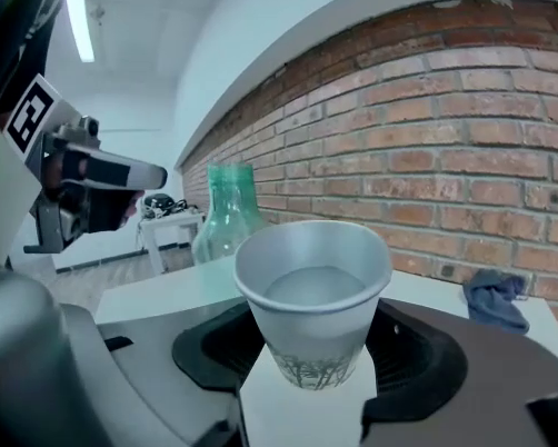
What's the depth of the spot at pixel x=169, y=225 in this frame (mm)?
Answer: about 1475 millimetres
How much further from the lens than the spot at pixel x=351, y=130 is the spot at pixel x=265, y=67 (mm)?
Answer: about 110 millimetres
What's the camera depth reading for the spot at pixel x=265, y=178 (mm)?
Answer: about 702 millimetres
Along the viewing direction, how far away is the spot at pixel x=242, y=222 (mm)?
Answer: about 209 millimetres
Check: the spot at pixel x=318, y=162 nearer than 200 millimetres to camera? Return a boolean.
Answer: false
